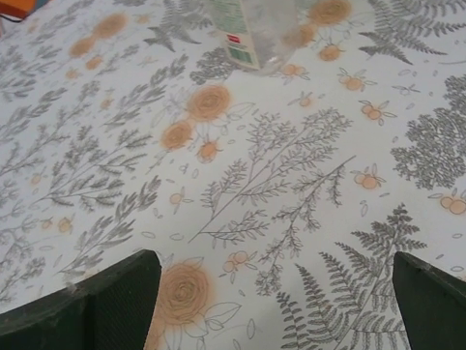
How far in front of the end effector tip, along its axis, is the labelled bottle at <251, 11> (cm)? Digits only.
21.8
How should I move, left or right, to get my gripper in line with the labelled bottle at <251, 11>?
left
